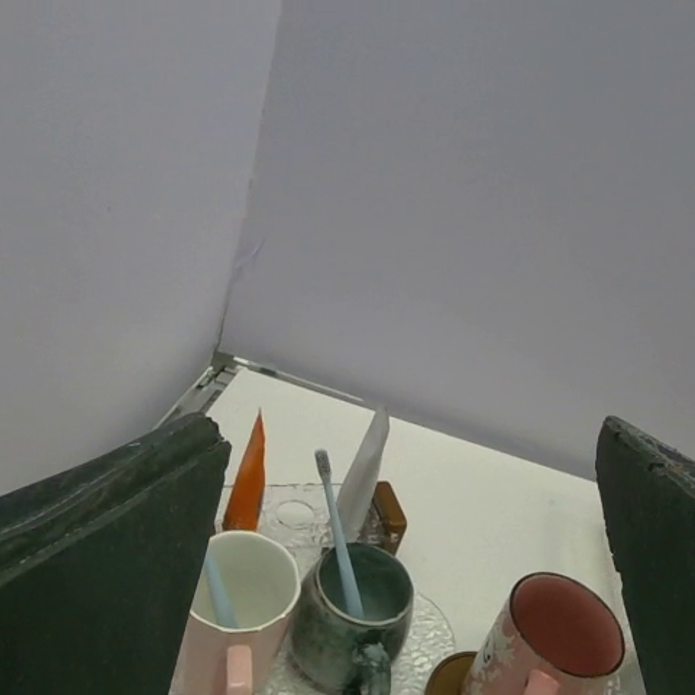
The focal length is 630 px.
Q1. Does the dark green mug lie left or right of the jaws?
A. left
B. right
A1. A.

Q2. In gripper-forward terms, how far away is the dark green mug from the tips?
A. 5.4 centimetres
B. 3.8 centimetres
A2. B.

